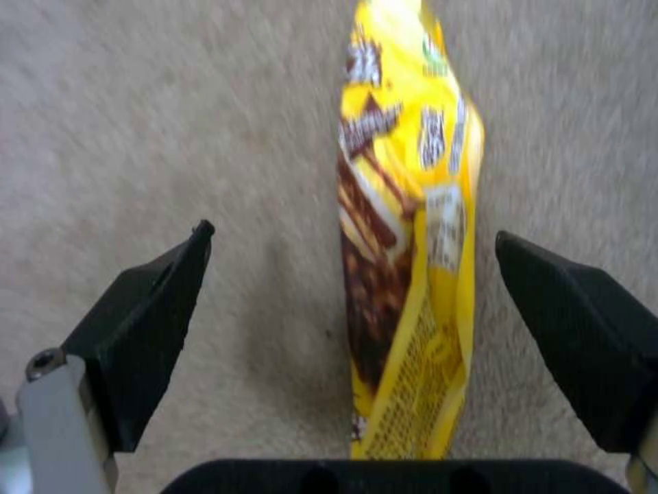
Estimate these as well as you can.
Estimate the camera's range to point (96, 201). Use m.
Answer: 0.154 m
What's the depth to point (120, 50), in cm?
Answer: 18.1 cm
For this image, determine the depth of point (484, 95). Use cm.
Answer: 16.5 cm
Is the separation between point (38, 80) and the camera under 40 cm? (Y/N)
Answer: Y
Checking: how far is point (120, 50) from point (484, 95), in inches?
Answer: 7.6 in
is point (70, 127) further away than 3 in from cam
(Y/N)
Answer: Y
